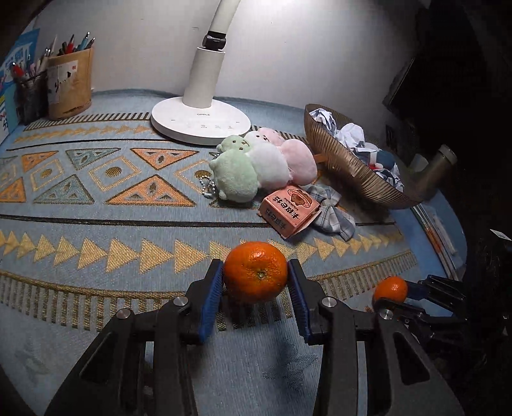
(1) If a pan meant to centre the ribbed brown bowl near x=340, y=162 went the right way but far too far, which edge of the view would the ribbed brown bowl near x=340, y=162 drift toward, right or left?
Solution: Left
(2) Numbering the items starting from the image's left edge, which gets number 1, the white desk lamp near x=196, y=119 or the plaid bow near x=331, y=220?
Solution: The white desk lamp
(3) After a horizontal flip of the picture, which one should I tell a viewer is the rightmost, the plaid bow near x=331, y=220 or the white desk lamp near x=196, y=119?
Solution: The white desk lamp
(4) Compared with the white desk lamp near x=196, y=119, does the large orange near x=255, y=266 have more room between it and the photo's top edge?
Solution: Yes
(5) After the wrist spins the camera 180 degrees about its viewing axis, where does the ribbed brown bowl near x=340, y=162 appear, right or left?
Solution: Left
